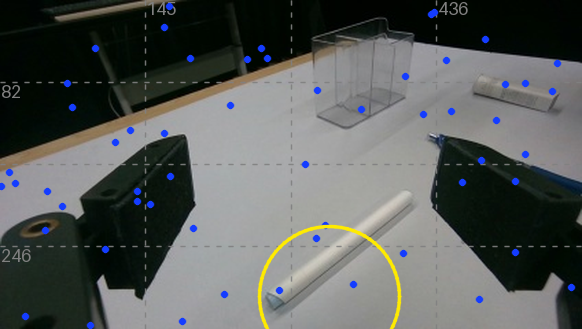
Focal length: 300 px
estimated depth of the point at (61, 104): 155.1 cm
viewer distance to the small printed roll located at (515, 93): 36.9 cm
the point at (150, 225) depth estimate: 7.4 cm
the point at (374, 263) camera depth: 21.4 cm
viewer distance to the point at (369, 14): 119.5 cm
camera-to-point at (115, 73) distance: 155.2 cm
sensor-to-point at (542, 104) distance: 35.1 cm
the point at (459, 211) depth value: 9.0 cm
